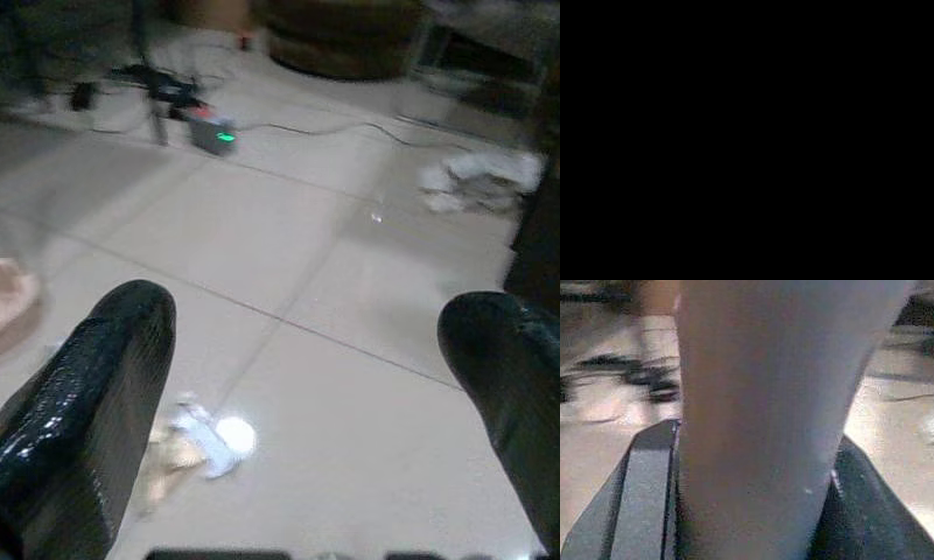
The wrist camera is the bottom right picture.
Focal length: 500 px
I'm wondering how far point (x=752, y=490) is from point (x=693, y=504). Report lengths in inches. They're about 0.4 inches apart.
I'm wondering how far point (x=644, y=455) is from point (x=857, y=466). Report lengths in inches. They're about 1.3 inches apart.
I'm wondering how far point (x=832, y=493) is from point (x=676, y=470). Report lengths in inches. They're about 0.9 inches apart.
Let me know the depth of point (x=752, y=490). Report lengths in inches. About 2.5 inches from the camera.
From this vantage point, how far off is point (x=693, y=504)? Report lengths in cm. 6.9 centimeters or so.
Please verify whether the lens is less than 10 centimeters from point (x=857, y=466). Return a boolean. true
